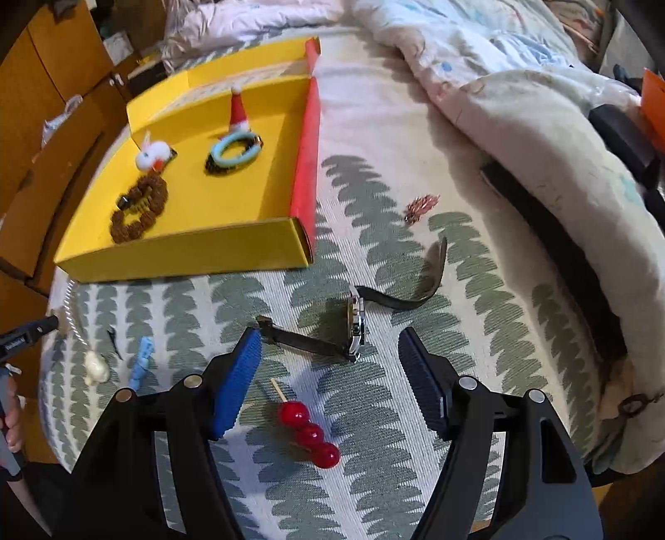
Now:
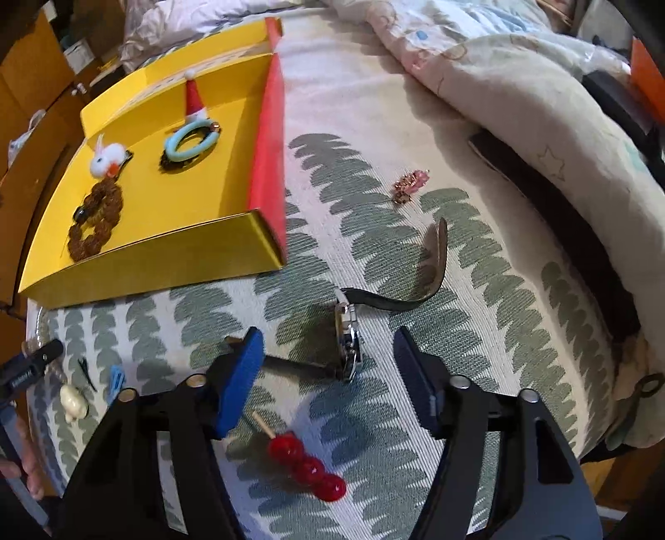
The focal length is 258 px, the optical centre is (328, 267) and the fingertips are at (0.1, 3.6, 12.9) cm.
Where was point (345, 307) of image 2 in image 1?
[356, 299]
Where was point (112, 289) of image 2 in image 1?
[150, 270]
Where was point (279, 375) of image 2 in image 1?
[296, 353]
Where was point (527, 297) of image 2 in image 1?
[515, 311]
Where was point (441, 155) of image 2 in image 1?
[453, 182]
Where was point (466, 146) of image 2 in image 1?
[477, 174]
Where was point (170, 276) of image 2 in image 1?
[210, 264]
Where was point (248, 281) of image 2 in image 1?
[279, 273]
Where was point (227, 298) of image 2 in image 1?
[260, 286]
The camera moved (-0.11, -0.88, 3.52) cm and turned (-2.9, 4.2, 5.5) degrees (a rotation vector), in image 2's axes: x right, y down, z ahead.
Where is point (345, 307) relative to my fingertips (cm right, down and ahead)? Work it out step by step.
In image 1: (356, 299)
Lens distortion: small
With the camera's turn undone = (356, 299) rotated by (2.9, -4.2, -5.5) degrees = (339, 284)
Shift in y = 284 − 307 = -23 px
Pixels from centre = 284 − 267 = 17 px
Depth = (focal length × move down − pixels from centre × move ahead) / shift = (258 × (-0.88) − 17 × 3.52) / (-23) = (-227.04 − 59.84) / (-23) = -286.88 / (-23) = 12.5 cm
Right of the camera = (x − centre x) × depth / focal length = (345 − 328) × 12.5 / 258 = 0.8 cm
Down from the camera = (y − centre y) × depth / focal length = (307 − 267) × 12.5 / 258 = 1.9 cm
Offset = (right, down, depth) − fingertips = (0.8, 1.9, 12.5) − (0.1, 3.6, 12.9) = (0.7, -1.7, -0.4) cm
Is that point where the fingertips would close? maybe
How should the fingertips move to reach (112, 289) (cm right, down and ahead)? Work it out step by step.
In image 1: (150, 270)
Lens distortion: too large to triangulate
Depth by eye ≈ 14.5 cm
Right of the camera ≈ -16.5 cm
Down from the camera ≈ 1.7 cm
Offset = (right, down, depth) − fingertips = (-16.5, 1.7, 14.5) − (0.1, 3.6, 12.9) = (-16.6, -1.9, 1.6) cm
Is that point where the fingertips would close? no
